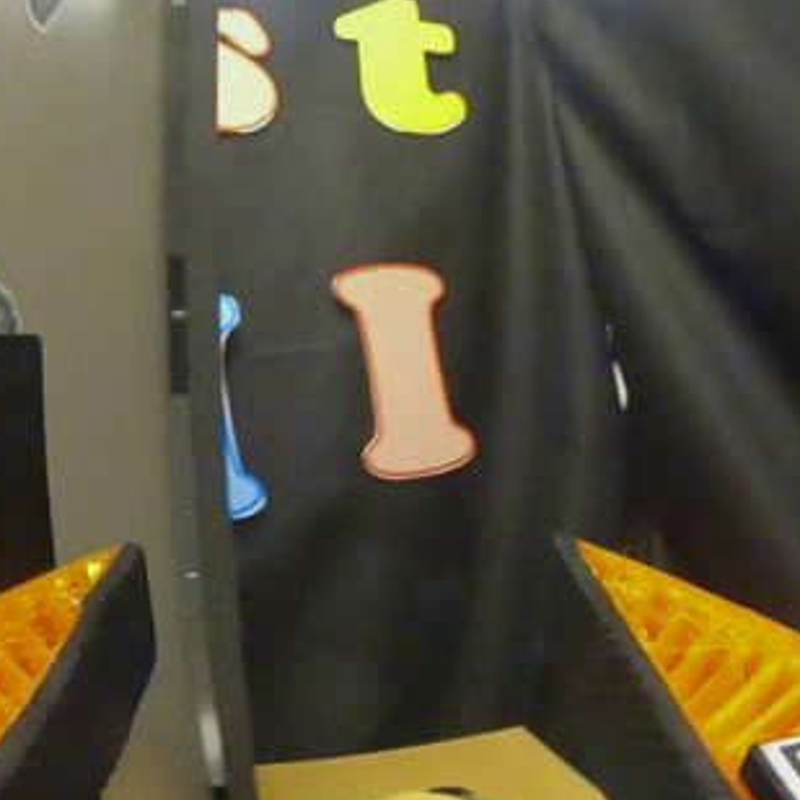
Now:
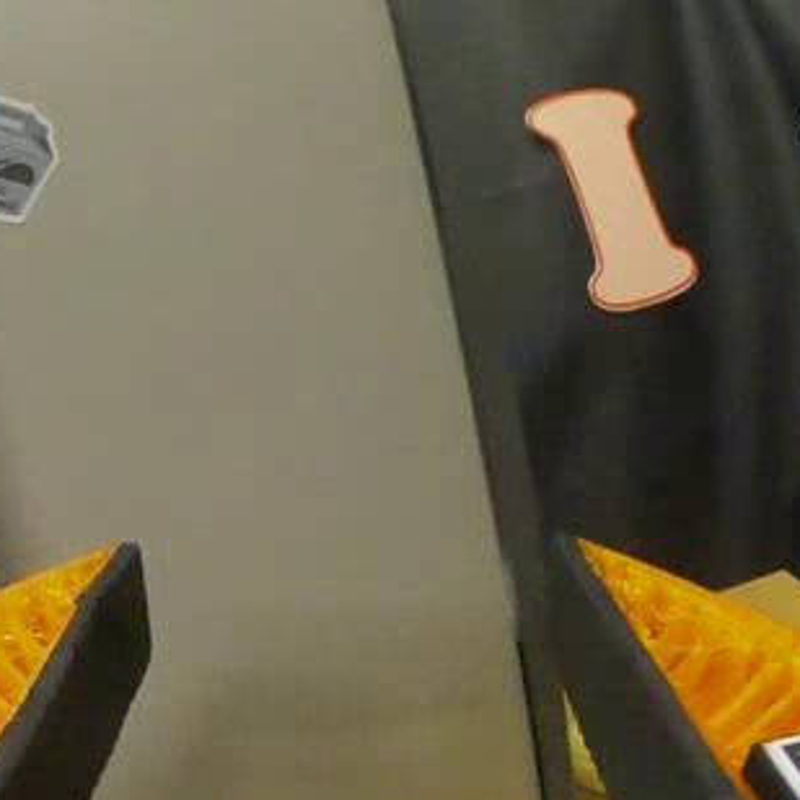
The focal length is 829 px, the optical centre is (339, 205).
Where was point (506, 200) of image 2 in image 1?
[294, 360]
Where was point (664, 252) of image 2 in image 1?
[445, 429]
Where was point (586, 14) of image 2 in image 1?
[417, 187]
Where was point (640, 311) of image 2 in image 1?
[410, 482]
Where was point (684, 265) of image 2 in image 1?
[463, 444]
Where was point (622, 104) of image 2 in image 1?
[431, 283]
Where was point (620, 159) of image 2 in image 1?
[418, 336]
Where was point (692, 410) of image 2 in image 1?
[449, 580]
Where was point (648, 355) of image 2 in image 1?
[412, 525]
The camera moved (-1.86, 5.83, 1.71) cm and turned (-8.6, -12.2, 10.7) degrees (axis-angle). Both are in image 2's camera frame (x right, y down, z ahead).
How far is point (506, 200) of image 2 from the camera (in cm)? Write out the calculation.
Same point in image 1: (294, 360)
Lens distortion: too large to triangulate
Estimated depth ≈ 98.4 cm
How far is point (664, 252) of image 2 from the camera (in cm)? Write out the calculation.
Same point in image 1: (445, 429)
Lens distortion: too large to triangulate
Estimated depth ≈ 99.3 cm
